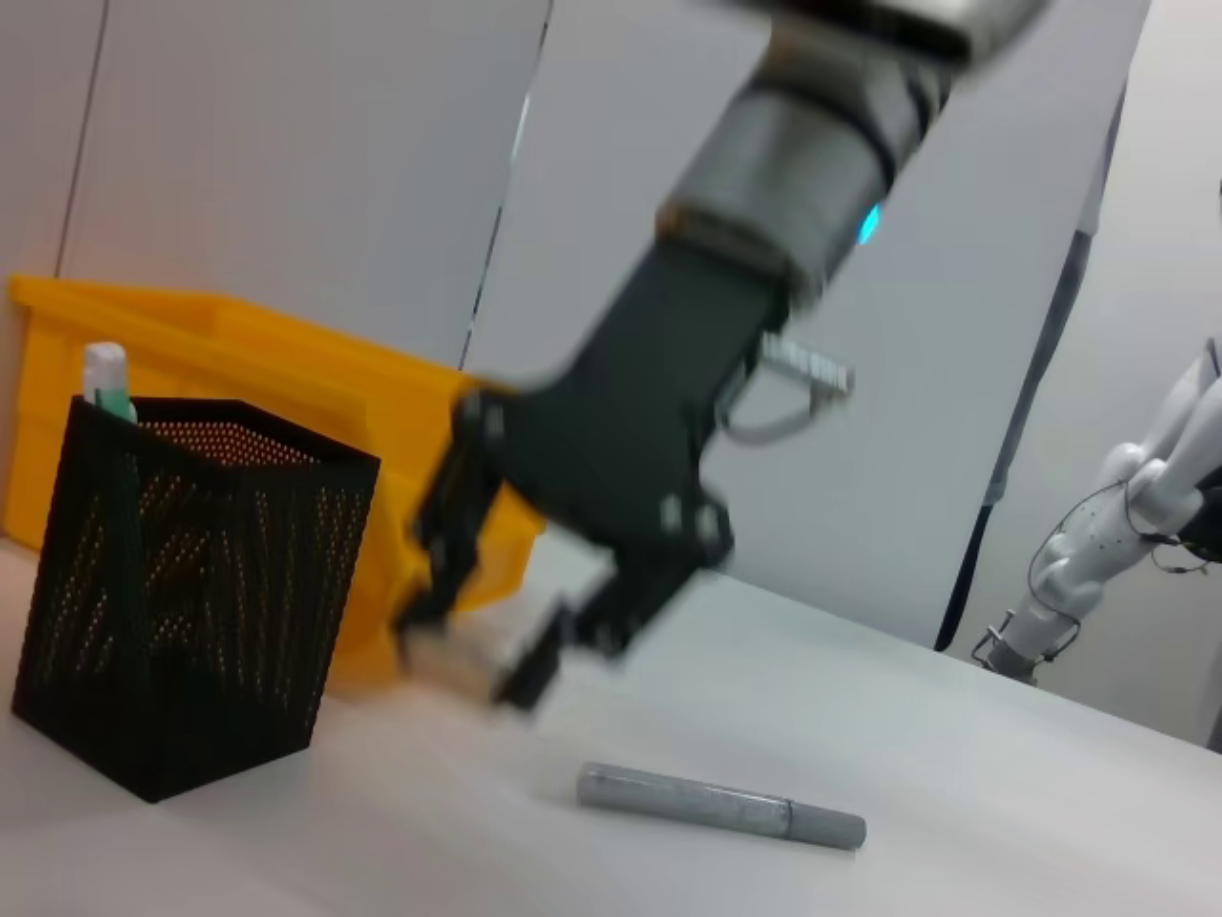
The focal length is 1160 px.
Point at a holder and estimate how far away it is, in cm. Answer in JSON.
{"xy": [182, 612], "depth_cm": 34.9}
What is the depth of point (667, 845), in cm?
41.8
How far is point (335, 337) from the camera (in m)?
0.60
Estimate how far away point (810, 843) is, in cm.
45.1
